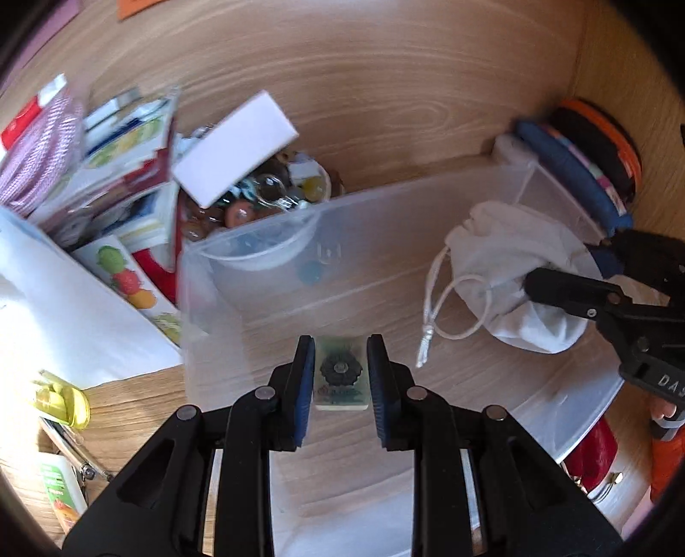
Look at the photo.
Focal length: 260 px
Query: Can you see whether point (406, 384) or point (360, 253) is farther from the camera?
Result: Point (360, 253).
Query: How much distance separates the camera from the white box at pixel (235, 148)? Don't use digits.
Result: Thirteen centimetres.
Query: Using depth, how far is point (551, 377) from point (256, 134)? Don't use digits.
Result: Twenty-seven centimetres.
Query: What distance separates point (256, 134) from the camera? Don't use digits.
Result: Thirteen centimetres.
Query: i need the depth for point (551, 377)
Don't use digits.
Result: Fifteen centimetres.
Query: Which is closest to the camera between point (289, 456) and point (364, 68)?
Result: Point (289, 456).
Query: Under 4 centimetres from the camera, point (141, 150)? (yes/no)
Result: No.
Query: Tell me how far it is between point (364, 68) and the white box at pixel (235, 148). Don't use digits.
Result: Fourteen centimetres.
